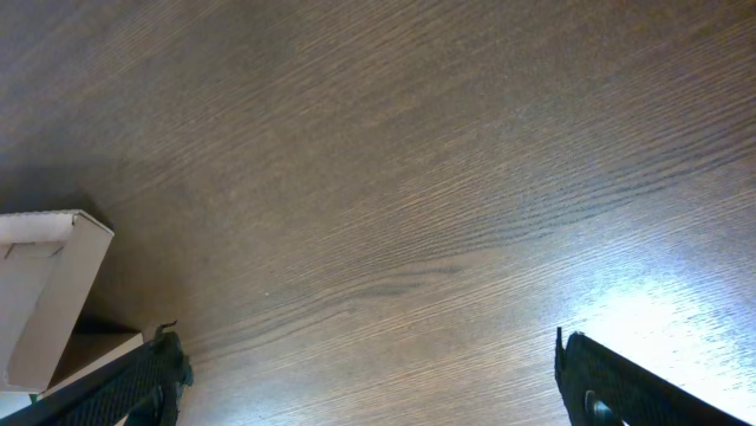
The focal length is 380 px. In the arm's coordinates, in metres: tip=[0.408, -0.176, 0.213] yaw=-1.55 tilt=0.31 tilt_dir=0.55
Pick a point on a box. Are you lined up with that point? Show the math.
Box: at (53, 241)
Spot straight below the gripper: (420, 211)
Offset right in the picture ~ -0.330 m
Offset up in the picture ~ -0.034 m
Picture right, in the arm's axes = (cos(yaw), sin(yaw)) = (cos(-1.55), sin(-1.55)) = (0.021, -1.000)
Picture up, in the arm's axes = (-sin(yaw), cos(yaw)) = (1.000, 0.021)
Move = offset right * picture right + offset up * picture up = -0.330 * (0.021, -1.000) + (-0.034) * (1.000, 0.021) = (-0.041, 0.329) m
Target = tip + move = (0.408, -0.176) + (-0.041, 0.329) = (0.367, 0.153) m
Distance to move = sqrt((-0.041)**2 + 0.329**2) = 0.332 m
Lined up (within 0.02 m)? 0.332 >= 0.02, so no
